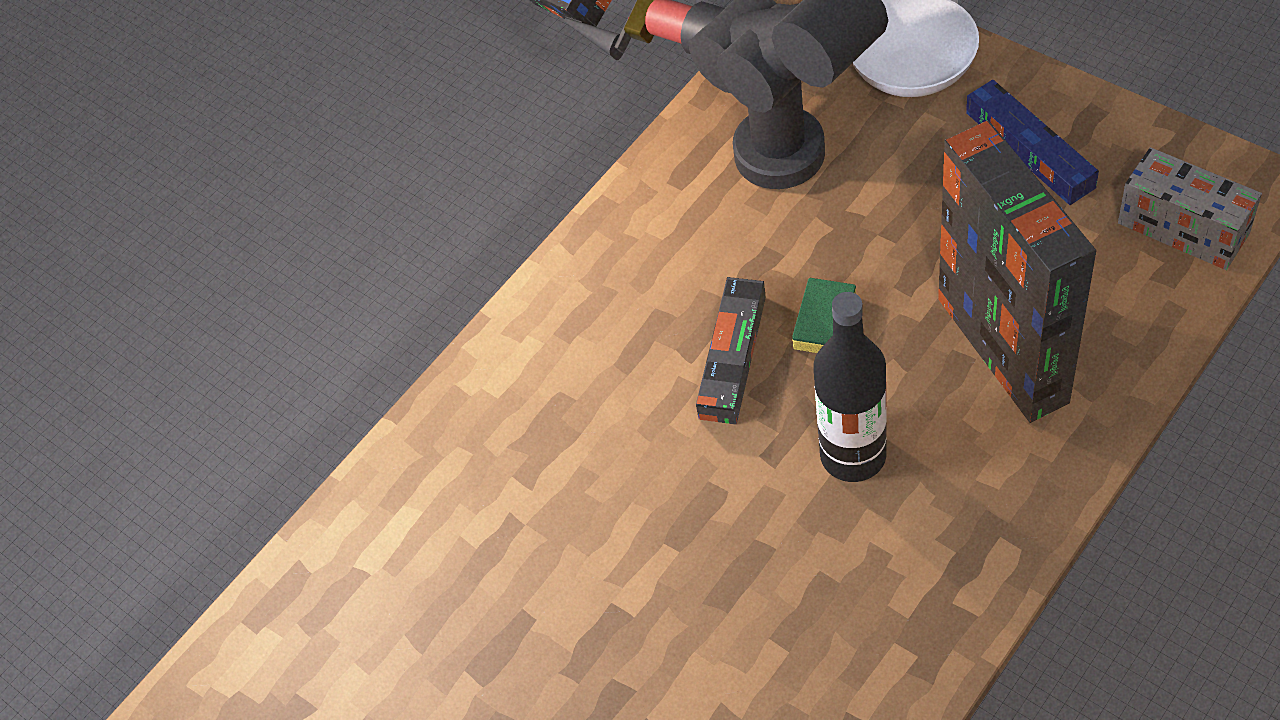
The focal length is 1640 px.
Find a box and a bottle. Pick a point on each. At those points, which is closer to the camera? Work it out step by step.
Box: pixel (1188, 208), depth: about 191.0 cm
Bottle: pixel (850, 396), depth: about 170.8 cm
Compare the depths: 170.8 < 191.0
Closer: bottle
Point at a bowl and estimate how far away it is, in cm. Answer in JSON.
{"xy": [920, 48], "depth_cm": 219.7}
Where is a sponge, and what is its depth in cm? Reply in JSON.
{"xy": [817, 314], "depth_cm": 196.1}
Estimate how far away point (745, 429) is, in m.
1.92
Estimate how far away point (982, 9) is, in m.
3.15
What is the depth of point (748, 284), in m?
1.99
